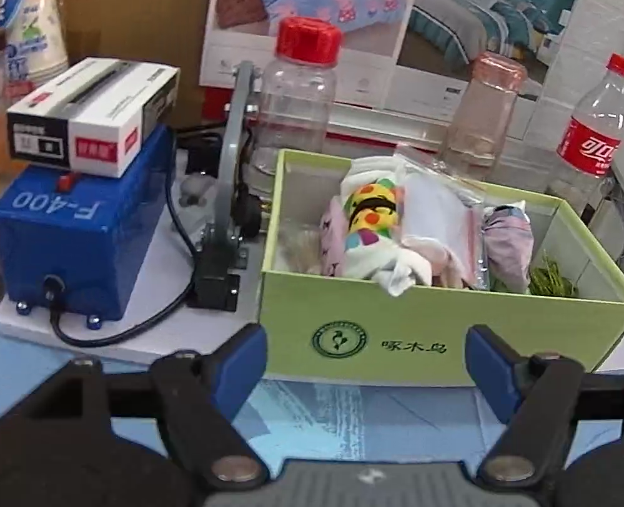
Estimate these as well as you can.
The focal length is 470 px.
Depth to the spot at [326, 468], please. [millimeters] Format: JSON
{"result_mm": 62}
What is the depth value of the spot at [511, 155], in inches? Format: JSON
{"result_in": 18.6}
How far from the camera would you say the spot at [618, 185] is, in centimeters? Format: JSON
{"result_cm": 41.5}
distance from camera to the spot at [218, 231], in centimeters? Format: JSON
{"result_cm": 35.1}
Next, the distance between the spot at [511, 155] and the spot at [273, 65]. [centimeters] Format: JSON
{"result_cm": 27.9}
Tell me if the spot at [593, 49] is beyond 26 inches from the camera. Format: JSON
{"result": false}
